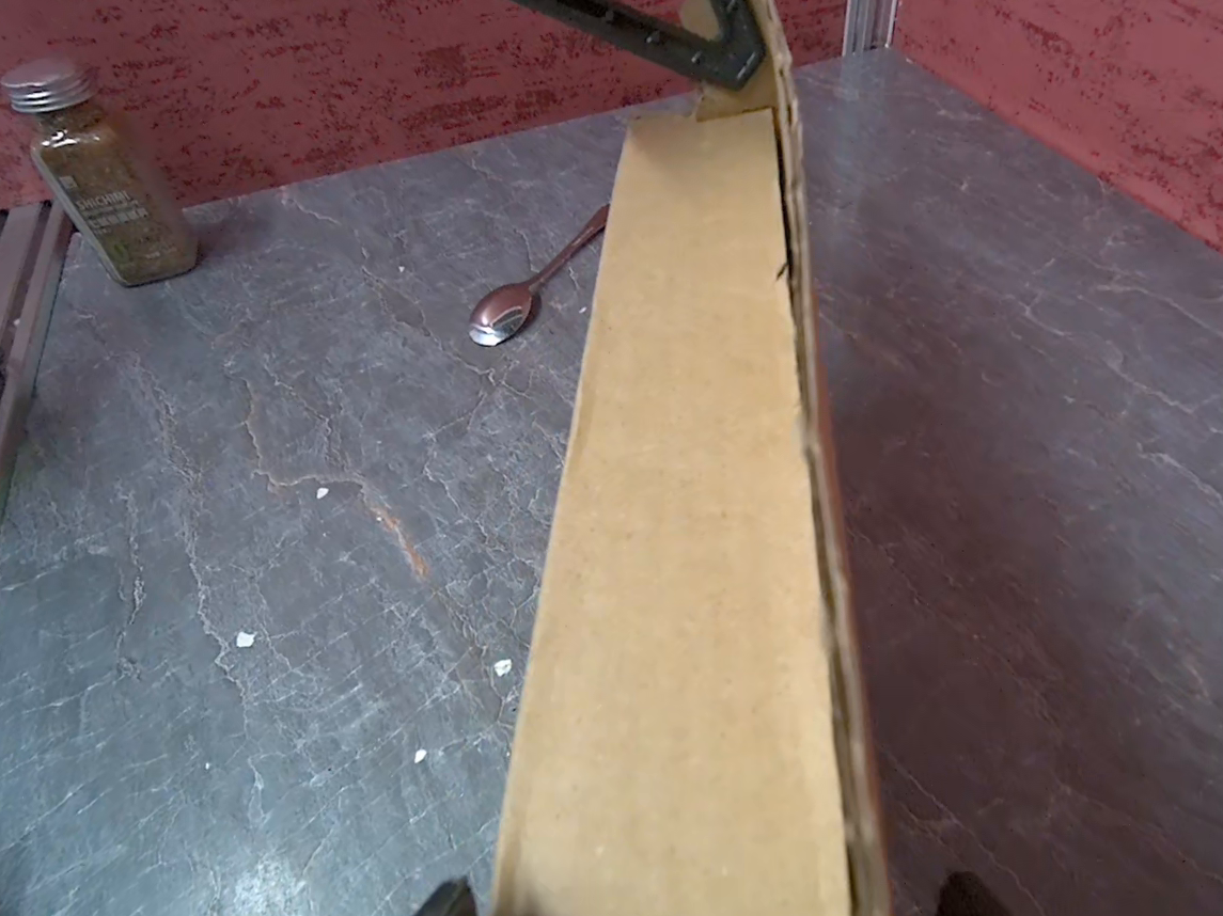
### To bring the spice bottle near (106, 185) horizontally closer to the metal spoon near (505, 309), is moving it rightward in the image the wrong way?
a. no
b. yes
a

### Seen by the camera, which item is not farther left, the spice bottle near (106, 185) or the metal spoon near (505, 309)?
a. the metal spoon
b. the spice bottle
a

